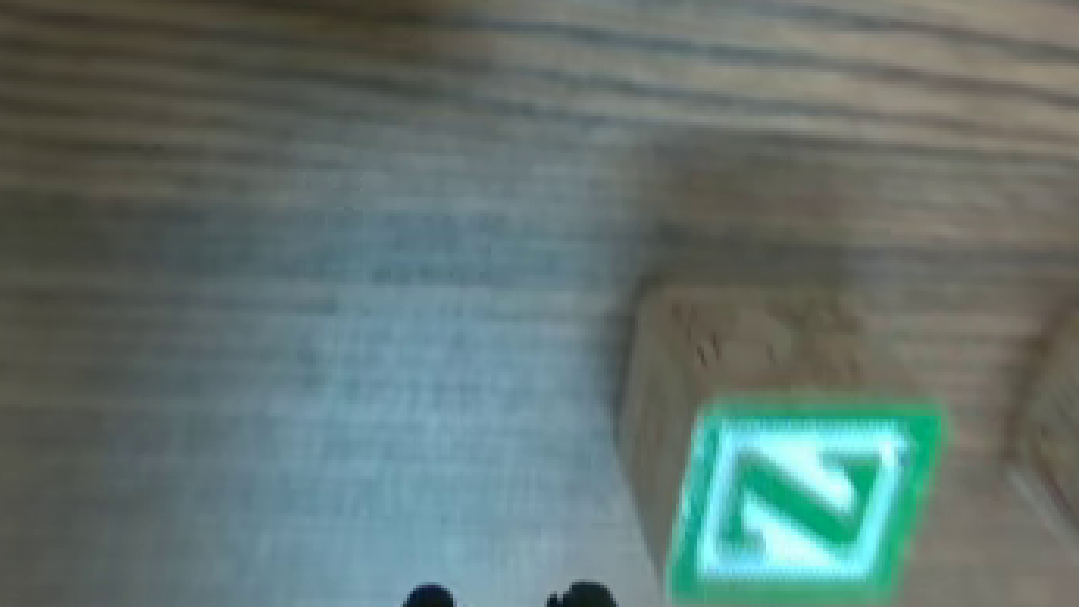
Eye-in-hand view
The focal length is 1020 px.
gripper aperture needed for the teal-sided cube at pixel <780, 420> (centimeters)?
4.2 cm.

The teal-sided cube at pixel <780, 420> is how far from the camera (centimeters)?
11.7 cm.

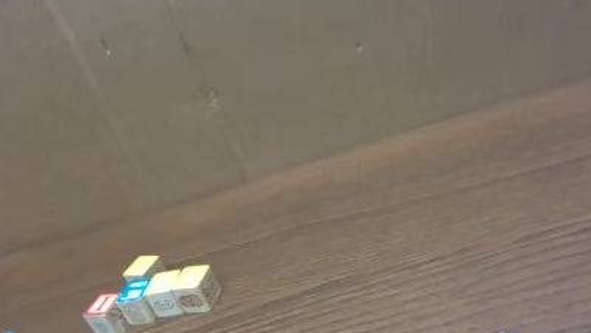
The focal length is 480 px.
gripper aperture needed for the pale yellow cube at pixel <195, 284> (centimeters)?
3.7 cm.

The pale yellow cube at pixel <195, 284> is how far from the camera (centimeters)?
42.8 cm.

